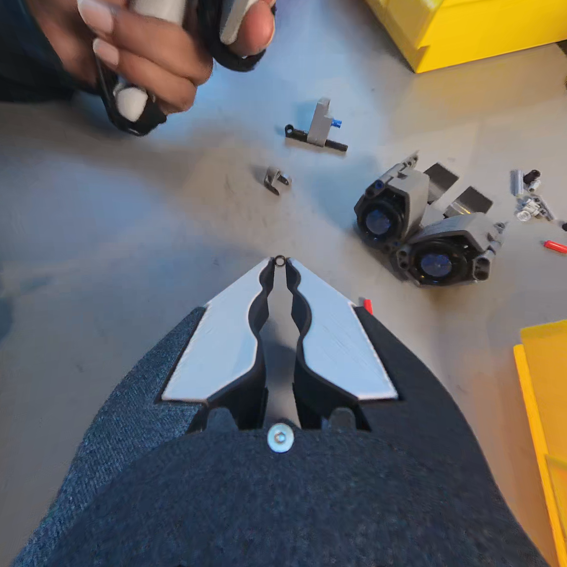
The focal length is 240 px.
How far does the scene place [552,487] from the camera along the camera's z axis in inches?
4.48

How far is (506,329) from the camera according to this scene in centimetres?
16.3

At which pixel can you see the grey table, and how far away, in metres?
(123, 246), 0.171 metres

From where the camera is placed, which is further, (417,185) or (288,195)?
(288,195)

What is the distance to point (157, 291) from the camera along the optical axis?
16.3 centimetres

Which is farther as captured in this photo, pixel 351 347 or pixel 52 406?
pixel 52 406

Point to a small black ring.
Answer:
(279,261)

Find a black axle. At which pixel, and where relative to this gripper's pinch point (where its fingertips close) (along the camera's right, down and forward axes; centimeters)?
(337, 146), offset (4.5, -10.0, 4.5)

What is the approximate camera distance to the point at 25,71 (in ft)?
0.512

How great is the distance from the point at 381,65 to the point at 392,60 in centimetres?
1.5

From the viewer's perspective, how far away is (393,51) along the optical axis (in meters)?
0.241

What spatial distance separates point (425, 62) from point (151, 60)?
0.238m

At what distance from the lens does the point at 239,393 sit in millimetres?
67

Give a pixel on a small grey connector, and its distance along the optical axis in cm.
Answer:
[275,181], 18.7 cm

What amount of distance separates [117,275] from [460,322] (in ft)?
0.781

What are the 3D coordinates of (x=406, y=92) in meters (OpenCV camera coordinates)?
(0.116, -0.181, 0.225)

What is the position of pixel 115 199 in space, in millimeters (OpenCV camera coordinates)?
(-128, -65, 182)

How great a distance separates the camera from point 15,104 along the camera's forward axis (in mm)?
205

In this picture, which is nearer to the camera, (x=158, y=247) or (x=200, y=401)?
(x=200, y=401)

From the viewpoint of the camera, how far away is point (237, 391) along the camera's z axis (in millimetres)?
67
